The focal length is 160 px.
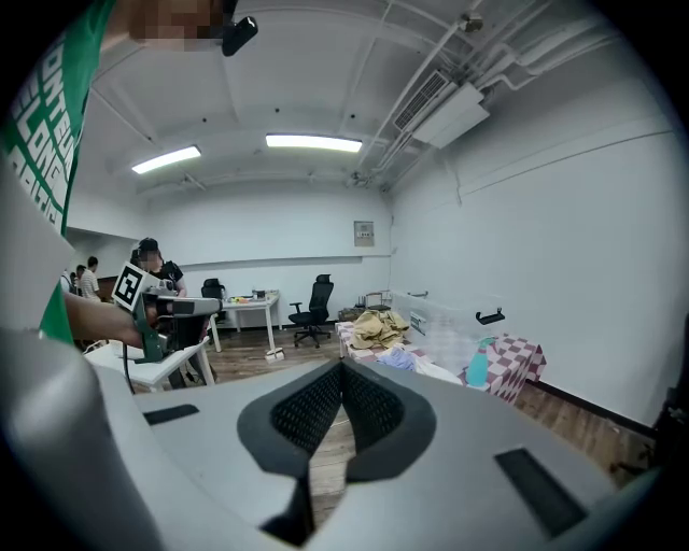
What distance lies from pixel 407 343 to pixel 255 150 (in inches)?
133.21

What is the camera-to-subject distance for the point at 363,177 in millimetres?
2968

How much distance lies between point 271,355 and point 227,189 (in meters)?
3.26

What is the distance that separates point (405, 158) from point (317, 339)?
358.6 cm

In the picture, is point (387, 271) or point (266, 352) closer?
point (266, 352)

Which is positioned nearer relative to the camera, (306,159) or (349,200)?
(306,159)

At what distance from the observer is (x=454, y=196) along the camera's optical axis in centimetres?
185.9

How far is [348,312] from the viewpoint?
128.75 inches

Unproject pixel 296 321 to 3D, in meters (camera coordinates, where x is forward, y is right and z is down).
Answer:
(2.478, -0.743, 0.655)

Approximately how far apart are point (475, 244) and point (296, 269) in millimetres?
3020

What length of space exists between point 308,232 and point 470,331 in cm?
309.5

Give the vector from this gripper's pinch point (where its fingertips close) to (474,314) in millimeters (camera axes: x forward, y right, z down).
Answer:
(429, 525, 85)

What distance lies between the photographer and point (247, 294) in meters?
3.02

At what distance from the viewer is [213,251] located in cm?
271.6

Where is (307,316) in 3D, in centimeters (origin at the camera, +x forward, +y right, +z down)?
(257.3, -58.8, 60.3)

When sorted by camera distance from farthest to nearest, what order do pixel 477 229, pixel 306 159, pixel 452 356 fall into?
pixel 306 159
pixel 477 229
pixel 452 356

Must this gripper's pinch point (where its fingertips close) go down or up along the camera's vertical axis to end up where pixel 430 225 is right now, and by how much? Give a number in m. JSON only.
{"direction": "up", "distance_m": 0.951}

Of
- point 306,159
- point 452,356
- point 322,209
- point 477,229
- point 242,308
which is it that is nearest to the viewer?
point 452,356

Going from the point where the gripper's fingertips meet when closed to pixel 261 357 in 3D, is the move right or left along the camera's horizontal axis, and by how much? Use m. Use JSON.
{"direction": "left", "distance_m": 1.172}

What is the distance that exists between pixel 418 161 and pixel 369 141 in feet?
3.23

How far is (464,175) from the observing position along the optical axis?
163.8cm

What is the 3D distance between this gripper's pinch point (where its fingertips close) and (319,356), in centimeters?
228.5

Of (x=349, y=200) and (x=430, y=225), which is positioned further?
(x=349, y=200)

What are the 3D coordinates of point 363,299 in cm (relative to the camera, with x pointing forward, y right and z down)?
(350.6, 43.3, 43.3)

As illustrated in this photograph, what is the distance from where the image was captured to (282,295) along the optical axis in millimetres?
3183

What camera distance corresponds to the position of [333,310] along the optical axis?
3437 millimetres

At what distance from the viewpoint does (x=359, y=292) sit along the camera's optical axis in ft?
11.58
